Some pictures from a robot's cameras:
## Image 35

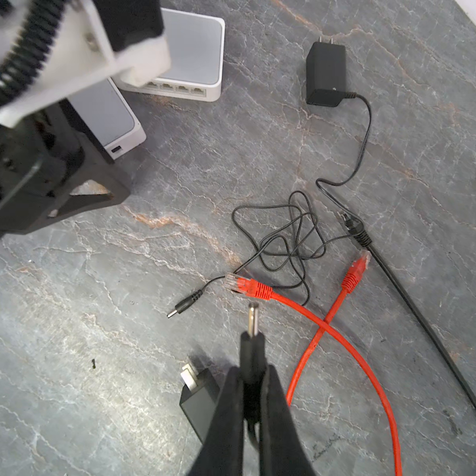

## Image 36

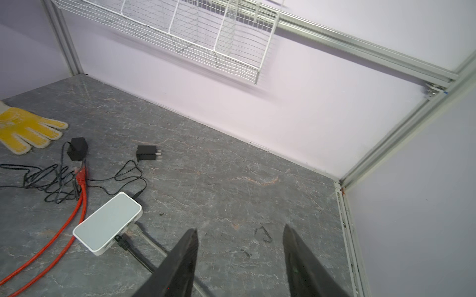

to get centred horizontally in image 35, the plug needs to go left.
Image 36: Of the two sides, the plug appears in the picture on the left.
